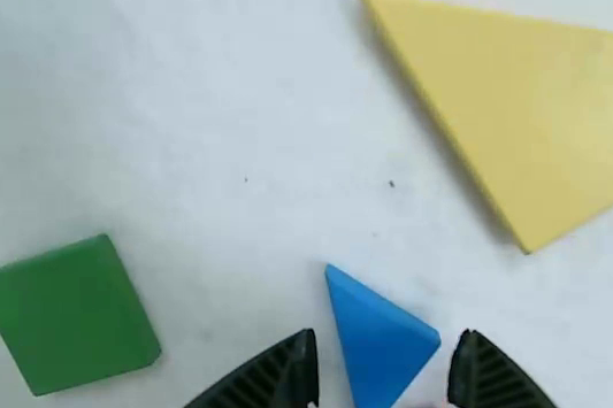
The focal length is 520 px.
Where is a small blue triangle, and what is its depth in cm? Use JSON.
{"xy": [378, 336], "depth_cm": 12.8}
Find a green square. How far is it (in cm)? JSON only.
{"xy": [66, 312], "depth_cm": 13.1}
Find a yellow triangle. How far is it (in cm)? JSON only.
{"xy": [538, 113], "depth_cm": 11.2}
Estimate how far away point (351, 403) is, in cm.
14.4
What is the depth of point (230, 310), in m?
0.137
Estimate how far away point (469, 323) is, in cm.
13.4
